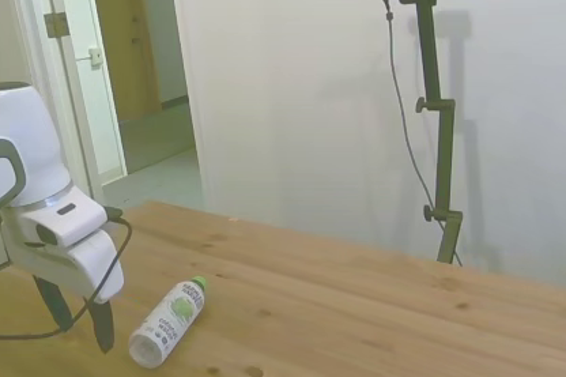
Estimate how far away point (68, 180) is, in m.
0.634
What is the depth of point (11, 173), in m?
0.556
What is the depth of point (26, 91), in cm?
58.9
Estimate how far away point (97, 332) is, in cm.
66.1
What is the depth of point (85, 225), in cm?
59.4
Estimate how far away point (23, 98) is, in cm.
58.1
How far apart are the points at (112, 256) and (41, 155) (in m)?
0.138
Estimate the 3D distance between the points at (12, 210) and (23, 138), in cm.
8.7
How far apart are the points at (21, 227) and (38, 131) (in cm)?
11.3
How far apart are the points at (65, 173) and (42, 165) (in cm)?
4.0
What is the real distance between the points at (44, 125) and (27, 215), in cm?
10.2
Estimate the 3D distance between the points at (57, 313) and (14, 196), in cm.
23.4
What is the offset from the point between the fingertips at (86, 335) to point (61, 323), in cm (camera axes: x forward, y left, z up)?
1.6, 3.7, 1.1
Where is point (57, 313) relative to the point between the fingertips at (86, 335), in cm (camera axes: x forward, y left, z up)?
1.1, 4.1, 2.5
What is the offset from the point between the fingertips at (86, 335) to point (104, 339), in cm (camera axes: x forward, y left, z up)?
-4.0, -3.3, 0.9
